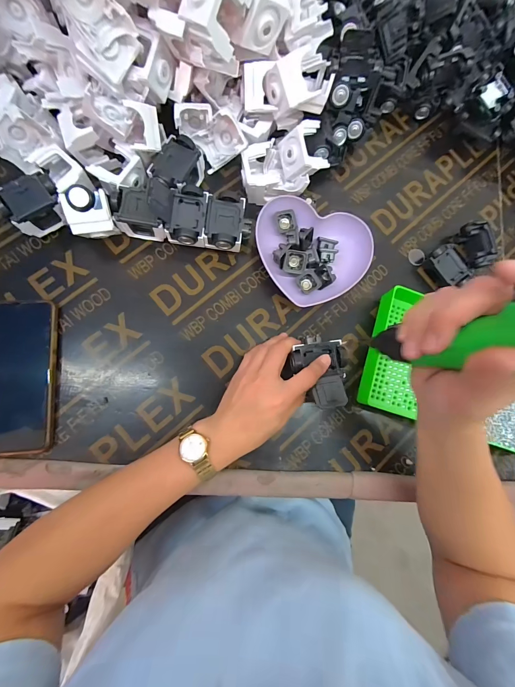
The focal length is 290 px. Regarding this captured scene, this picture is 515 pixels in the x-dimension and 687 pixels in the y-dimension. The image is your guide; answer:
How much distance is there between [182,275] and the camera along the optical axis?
1.177ft

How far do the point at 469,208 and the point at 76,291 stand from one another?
54.2 centimetres

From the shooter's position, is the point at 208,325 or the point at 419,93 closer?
the point at 208,325

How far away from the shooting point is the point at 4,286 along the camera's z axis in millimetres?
336

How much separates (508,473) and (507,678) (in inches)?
9.38

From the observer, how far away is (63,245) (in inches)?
13.67

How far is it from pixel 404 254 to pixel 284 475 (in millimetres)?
329

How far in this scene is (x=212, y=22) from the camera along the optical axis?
10.11 inches

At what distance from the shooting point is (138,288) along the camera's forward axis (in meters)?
0.349

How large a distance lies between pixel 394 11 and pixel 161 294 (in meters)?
0.417

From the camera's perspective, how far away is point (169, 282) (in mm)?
356

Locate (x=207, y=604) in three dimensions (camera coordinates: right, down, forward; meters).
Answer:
(-0.038, 0.198, 0.221)

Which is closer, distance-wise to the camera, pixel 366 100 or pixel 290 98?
pixel 290 98

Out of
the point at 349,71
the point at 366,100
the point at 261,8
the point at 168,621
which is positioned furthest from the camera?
the point at 366,100

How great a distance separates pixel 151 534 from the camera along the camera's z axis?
0.451m

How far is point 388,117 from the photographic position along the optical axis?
0.423 meters

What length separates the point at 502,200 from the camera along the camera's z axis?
434 mm

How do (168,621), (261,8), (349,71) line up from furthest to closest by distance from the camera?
(349,71) > (261,8) > (168,621)

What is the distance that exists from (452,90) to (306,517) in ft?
2.127

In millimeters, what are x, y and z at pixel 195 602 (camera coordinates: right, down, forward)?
(-47, 198, 223)

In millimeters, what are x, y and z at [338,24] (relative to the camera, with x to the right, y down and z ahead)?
(94, -372, 340)

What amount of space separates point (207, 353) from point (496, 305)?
0.889 feet

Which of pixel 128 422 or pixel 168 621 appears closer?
pixel 168 621
